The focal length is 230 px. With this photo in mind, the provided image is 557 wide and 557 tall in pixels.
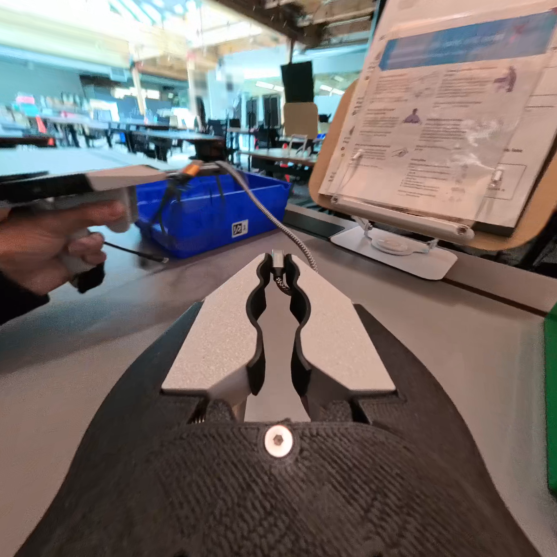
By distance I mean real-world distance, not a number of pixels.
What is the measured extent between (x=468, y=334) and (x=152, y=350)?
359 mm

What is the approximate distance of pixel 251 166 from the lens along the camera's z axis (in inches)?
88.10

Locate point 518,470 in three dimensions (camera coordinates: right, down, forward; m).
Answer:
(0.178, 0.143, 0.174)

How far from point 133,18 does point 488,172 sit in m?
7.396

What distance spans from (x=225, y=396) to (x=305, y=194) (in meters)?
4.188

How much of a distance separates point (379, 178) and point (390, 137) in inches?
2.72

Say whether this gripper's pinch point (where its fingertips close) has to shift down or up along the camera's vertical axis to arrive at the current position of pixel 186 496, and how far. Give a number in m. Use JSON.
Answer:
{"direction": "down", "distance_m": 0.054}

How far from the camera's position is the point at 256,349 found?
0.245 ft

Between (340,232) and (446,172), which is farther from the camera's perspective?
(340,232)

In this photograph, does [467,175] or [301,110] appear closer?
[467,175]

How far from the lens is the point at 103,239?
9.82 inches

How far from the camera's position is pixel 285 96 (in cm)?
181.0

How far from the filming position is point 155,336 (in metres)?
0.262

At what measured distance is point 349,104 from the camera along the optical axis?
42.2cm

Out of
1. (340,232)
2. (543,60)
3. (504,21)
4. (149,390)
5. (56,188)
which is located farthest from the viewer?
(340,232)

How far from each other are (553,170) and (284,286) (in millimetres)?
395

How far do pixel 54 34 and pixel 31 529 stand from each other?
7422 mm

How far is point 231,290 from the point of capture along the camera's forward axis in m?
0.101

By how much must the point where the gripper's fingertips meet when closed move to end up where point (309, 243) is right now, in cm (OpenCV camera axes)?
(6.6, -6.0, 34.9)

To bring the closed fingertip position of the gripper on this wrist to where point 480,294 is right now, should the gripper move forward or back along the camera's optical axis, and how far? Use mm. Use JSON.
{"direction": "forward", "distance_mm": 221}

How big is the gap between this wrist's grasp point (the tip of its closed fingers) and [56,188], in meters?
0.197

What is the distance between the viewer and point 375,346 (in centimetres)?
7.6

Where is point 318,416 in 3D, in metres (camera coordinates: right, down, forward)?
(0.033, 0.111, 0.188)

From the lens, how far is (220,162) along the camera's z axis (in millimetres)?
252

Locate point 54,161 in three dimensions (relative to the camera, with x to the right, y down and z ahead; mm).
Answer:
(-968, -506, 1011)

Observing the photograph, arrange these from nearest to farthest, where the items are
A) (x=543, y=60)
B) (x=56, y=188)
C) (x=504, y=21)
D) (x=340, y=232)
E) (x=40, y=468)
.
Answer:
(x=40, y=468) < (x=56, y=188) < (x=543, y=60) < (x=504, y=21) < (x=340, y=232)

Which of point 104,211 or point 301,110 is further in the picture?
point 301,110
